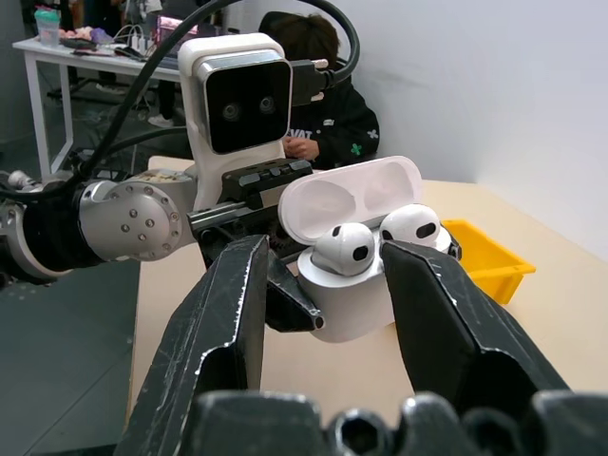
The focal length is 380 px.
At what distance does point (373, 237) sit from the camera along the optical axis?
0.117 metres

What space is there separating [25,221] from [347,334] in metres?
0.231

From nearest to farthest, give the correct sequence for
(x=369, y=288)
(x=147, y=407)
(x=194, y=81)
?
1. (x=147, y=407)
2. (x=369, y=288)
3. (x=194, y=81)

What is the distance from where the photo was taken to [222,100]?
158 millimetres

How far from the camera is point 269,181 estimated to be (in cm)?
16.8

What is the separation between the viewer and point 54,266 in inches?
10.07

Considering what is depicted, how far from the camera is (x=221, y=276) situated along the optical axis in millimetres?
71

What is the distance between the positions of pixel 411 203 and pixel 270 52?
92 millimetres

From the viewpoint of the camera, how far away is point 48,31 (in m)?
1.514

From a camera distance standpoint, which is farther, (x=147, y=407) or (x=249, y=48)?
(x=249, y=48)

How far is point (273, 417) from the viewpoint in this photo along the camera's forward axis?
0.045 meters

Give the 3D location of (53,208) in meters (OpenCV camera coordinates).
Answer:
(-0.159, -0.012, 0.240)

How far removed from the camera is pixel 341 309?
0.115 metres

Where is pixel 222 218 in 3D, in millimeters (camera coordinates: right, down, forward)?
(-33, -4, 162)

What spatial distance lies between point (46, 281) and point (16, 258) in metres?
0.027

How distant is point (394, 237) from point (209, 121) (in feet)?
0.303

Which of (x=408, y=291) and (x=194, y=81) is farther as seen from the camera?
(x=194, y=81)

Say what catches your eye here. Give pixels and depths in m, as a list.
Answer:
- white case (352,284): 0.108 m
